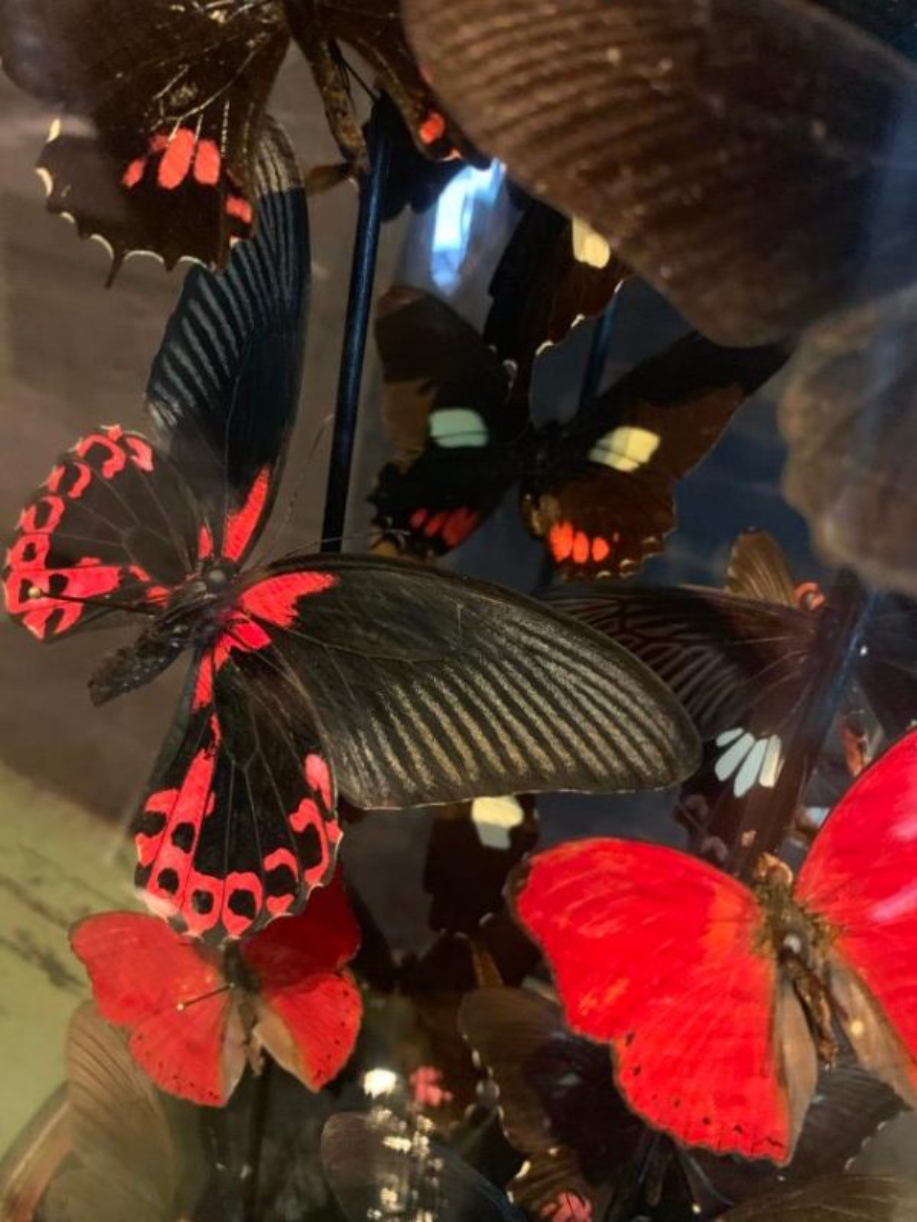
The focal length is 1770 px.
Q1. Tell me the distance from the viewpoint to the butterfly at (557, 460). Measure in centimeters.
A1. 31.7 cm

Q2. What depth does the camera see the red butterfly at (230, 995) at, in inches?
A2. 12.9 in

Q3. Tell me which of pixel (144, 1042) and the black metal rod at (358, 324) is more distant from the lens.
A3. pixel (144, 1042)

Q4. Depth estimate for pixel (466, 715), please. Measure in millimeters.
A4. 250 mm

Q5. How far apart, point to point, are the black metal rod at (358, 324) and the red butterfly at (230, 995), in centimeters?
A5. 13.1 cm

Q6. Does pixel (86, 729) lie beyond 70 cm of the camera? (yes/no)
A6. no

